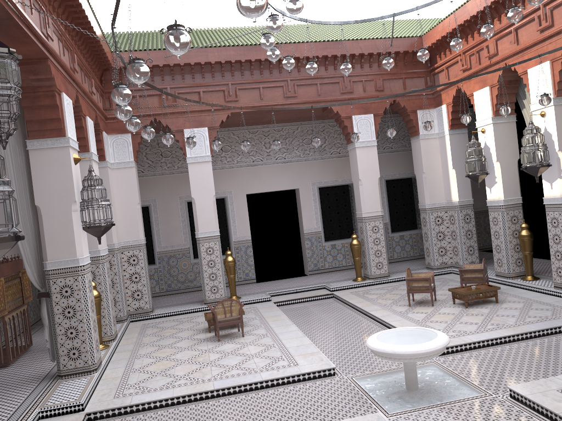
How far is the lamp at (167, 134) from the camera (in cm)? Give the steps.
Edges: (162, 93), (169, 147)
Real size ≈ 34.7 cm
Apparent size = sqrt((169 - 162)^2 + (147 - 93)^2) = 54 px
Focal length ≈ 490 px
Depth = focal length * real size / apparent size = 490 * 34.7 / 54 = 314.9 cm
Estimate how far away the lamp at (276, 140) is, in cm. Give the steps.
Edges: (273, 109), (273, 149)
Real size ≈ 33.8 cm
Apparent size = 149 - 109 = 40 px
Depth = focal length * real size / apparent size = 490 * 33.8 / 40 = 414.1 cm
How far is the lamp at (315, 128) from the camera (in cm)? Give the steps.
Edges: (313, 106), (312, 145)
Real size ≈ 34.6 cm
Apparent size = sqrt((313 - 312)^2 + (145 - 106)^2) = 39 px
Depth = focal length * real size / apparent size = 490 * 34.6 / 39 = 434.7 cm
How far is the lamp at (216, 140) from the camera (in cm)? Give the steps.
Edges: (213, 109), (213, 152)
Real size ≈ 32.8 cm
Apparent size = 152 - 109 = 43 px
Depth = focal length * real size / apparent size = 490 * 32.8 / 43 = 373.8 cm
